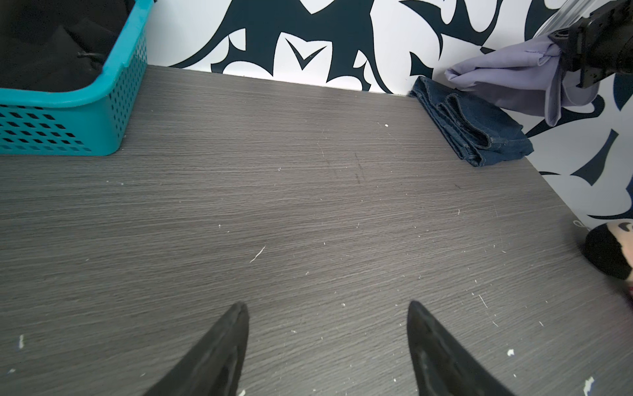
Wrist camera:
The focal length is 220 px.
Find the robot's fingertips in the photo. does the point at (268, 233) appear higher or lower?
The point at (268, 233) is higher in the photo.
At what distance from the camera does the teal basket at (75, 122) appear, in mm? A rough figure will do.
Estimated at 214 millimetres.
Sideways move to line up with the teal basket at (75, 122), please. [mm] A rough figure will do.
About 237 millimetres to the left, I think.
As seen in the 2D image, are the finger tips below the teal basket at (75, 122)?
Yes.
